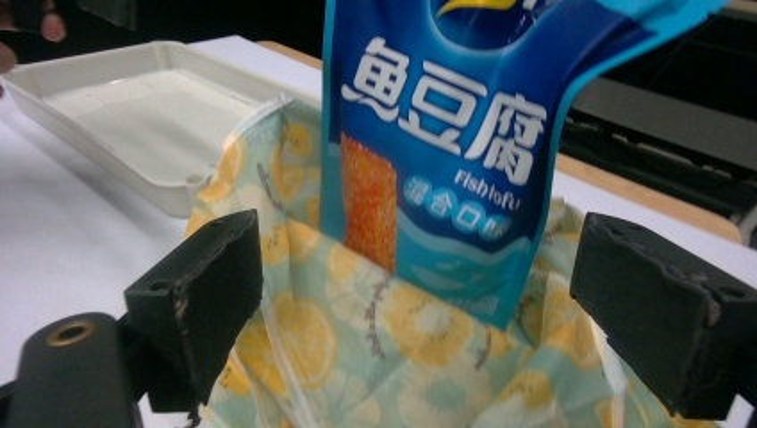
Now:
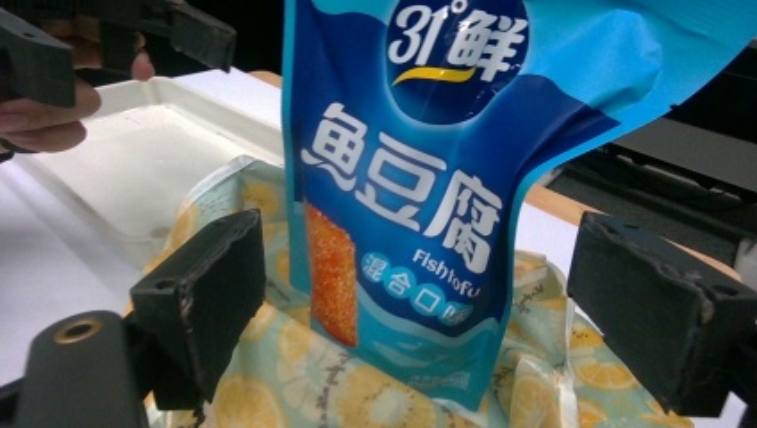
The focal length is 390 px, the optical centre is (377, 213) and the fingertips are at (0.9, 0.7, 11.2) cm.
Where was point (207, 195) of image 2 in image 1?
[253, 128]
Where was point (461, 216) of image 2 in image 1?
[503, 134]
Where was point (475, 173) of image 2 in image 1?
[518, 91]
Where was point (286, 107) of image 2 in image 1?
[327, 46]
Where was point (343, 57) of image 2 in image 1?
out of view
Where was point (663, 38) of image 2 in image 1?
out of view
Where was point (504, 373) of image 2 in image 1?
[527, 301]
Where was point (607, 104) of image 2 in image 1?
[647, 16]
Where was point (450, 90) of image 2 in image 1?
[494, 17]
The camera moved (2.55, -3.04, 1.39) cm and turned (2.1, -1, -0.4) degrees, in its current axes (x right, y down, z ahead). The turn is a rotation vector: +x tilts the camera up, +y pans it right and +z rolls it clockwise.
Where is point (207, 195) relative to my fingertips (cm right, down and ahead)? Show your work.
Same point in image 1: (253, 128)
Lens distortion: small
Without the rotation = (253, 128) rotated by (-2.1, 1, 0.4) degrees = (262, 142)
Parallax in x = 262 − 207 = 55 px
Pixels from centre = 262 − 377 = -115 px
Depth = (focal length × move right − pixels from centre × move ahead) / parallax = (390 × 2.55 − (-115) × 1.39) / 55 = (994.5 − (-159.85)) / 55 = 1154.35 / 55 = 21.0 cm
Right of the camera = (x − centre x) × depth / focal length = (207 − 377) × 21.0 / 390 = -9.2 cm
Down from the camera = (y − centre y) × depth / focal length = (195 − 213) × 21.0 / 390 = -1.0 cm
Offset = (right, down, depth) − fingertips = (-9.2, -1.0, 21.0) − (0.9, 0.7, 11.2) = (-10.1, -1.7, 9.8) cm
Would closing now pinch that exact spot? no
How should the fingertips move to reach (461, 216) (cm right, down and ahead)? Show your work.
Same point in image 1: (503, 134)
Lens distortion: small
Without the rotation = (503, 134) rotated by (-2.1, 1, 0.4) degrees = (510, 149)
Parallax in y = 149 − 216 = -67 px
Pixels from centre = 149 − 213 = -64 px
Depth = (focal length × move down − pixels from centre × move ahead) / parallax = (390 × (-3.04) − (-64) × 1.39) / (-67) = (-1185.6 − (-88.96)) / (-67) = -1096.64 / (-67) = 16.4 cm
Right of the camera = (x − centre x) × depth / focal length = (461 − 377) × 16.4 / 390 = 3.5 cm
Down from the camera = (y − centre y) × depth / focal length = (216 − 213) × 16.4 / 390 = 0.1 cm
Offset = (right, down, depth) − fingertips = (3.5, 0.1, 16.4) − (0.9, 0.7, 11.2) = (2.6, -0.6, 5.2) cm
Would closing now pinch that exact spot? no
